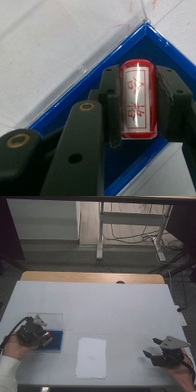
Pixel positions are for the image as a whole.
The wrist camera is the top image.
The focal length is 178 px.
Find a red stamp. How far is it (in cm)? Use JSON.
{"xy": [137, 99], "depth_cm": 10.2}
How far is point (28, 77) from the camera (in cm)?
16.2
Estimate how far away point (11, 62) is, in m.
0.16
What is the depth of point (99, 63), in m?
0.14
